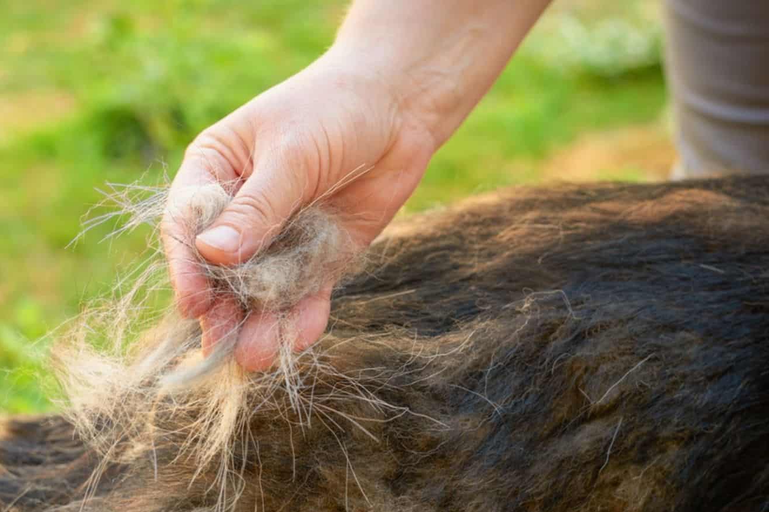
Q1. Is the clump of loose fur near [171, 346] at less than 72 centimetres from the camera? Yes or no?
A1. Yes

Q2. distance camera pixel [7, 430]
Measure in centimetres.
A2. 62.5 centimetres, roughly.

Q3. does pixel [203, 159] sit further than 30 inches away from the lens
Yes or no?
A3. No

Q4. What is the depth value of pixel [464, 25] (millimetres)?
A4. 623 millimetres, roughly.

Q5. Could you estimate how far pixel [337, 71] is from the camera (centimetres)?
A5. Looks like 58.7 centimetres.

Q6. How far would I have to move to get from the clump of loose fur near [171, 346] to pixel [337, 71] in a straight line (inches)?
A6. 6.3 inches

